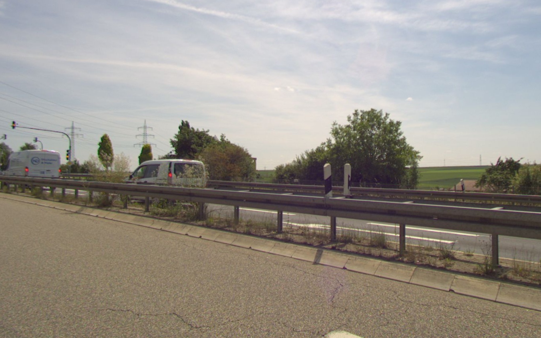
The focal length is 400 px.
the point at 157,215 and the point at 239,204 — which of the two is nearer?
the point at 239,204

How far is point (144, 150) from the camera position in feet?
227

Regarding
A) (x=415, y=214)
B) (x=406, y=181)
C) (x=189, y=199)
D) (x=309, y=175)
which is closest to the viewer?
(x=415, y=214)

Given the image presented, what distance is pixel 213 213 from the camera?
9.70 metres

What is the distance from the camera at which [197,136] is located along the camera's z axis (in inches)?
1596

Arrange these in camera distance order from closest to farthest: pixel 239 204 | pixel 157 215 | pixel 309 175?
pixel 239 204
pixel 157 215
pixel 309 175

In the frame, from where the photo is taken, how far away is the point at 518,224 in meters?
4.45

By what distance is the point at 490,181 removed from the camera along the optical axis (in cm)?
4117

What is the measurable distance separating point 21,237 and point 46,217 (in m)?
3.42

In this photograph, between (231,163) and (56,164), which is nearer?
(56,164)

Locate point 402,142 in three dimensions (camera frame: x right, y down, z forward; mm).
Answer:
(13151, -2599, 38545)

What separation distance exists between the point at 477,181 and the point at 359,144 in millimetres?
18863

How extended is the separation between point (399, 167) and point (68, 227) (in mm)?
32532

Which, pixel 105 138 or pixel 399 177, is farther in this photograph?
pixel 105 138

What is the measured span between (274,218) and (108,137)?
160 ft

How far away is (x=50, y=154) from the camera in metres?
26.5

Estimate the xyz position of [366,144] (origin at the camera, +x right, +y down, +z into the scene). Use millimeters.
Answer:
(9659, -2348, 39057)

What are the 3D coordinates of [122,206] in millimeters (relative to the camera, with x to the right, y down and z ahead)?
(-4707, 1166, 13336)

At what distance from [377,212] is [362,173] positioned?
34.2m

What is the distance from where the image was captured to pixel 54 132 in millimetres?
52903

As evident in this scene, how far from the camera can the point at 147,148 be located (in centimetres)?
6948

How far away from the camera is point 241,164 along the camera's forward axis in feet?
112

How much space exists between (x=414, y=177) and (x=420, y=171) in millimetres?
7017
